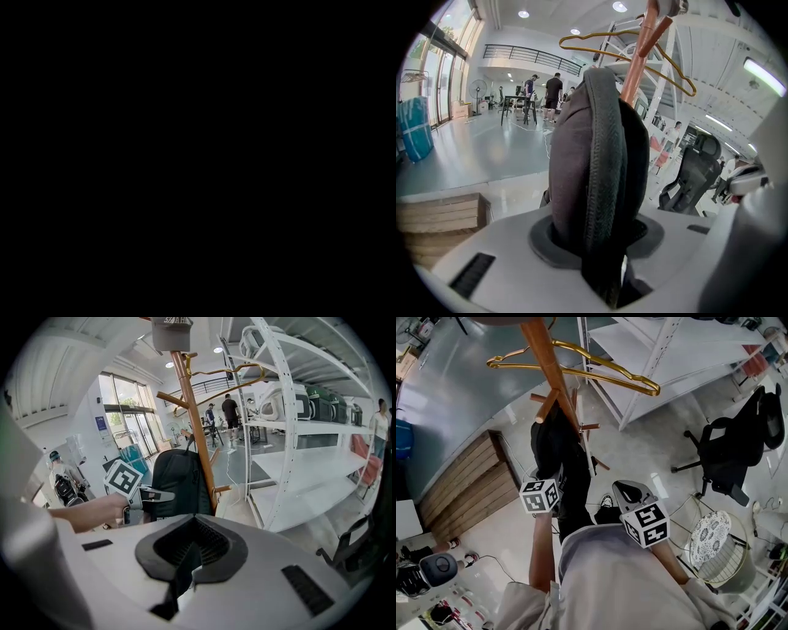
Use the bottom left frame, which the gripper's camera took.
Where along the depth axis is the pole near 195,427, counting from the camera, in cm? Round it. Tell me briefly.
The pole near 195,427 has a depth from the camera of 27 centimeters.
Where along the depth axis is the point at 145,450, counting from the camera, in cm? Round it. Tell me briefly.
The point at 145,450 has a depth from the camera of 389 centimeters.
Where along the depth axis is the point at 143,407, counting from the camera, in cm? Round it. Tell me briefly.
The point at 143,407 has a depth from the camera of 373 centimeters.
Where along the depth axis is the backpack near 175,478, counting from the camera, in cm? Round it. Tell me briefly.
The backpack near 175,478 has a depth from the camera of 28 centimeters.
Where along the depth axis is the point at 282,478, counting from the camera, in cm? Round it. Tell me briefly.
The point at 282,478 has a depth from the camera of 38 centimeters.
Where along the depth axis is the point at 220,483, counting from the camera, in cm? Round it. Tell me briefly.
The point at 220,483 has a depth from the camera of 127 centimeters.
